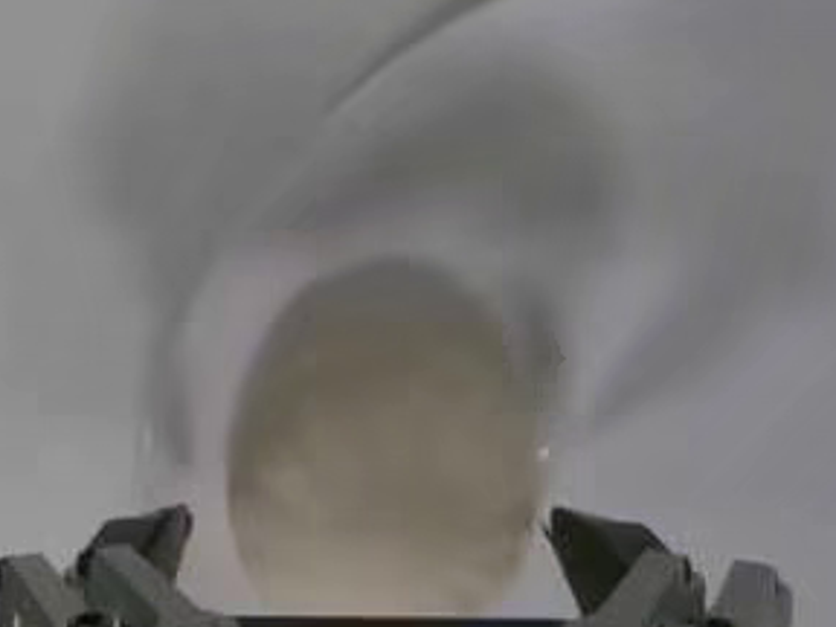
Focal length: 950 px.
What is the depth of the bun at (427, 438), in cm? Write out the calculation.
Real size ≈ 8.3 cm
Edge pixels: (233, 438), (544, 438)
Apparent size = 544 - 233 = 311 px
Depth = focal length × real size / apparent size = 950 × 8.3 / 311 = 25.4 cm
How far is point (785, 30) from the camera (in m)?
0.230
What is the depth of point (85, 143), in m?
0.264
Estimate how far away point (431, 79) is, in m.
0.233
